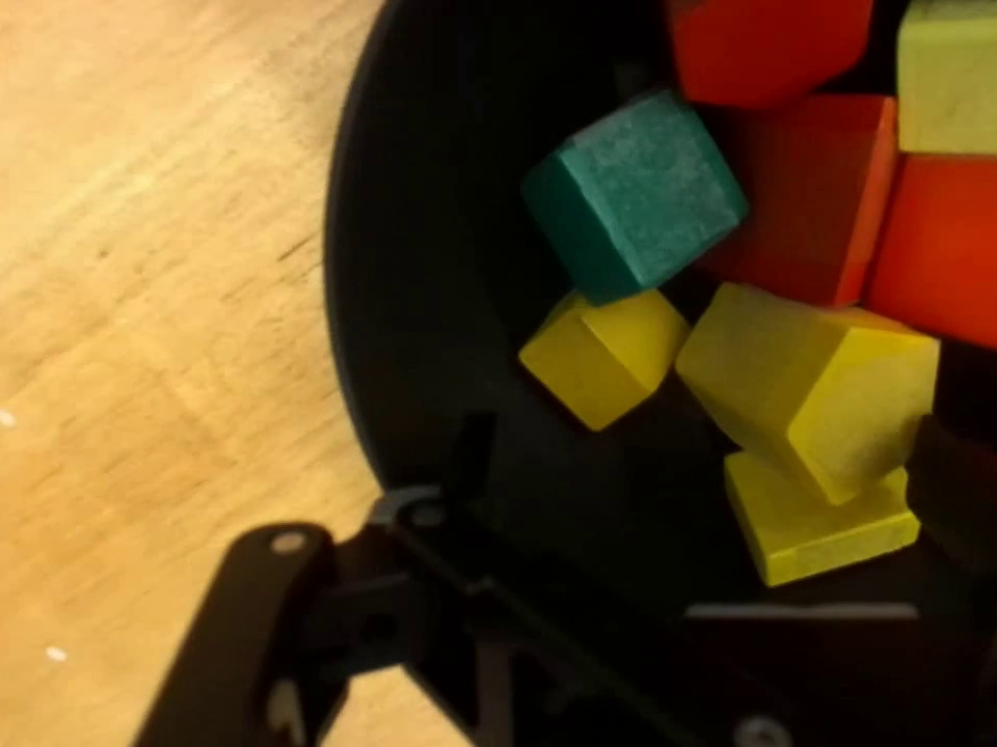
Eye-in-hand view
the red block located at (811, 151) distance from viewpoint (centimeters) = 15
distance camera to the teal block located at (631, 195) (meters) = 0.15
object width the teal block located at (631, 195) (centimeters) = 4
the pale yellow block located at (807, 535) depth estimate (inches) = 7
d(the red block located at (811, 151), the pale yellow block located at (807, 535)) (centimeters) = 8
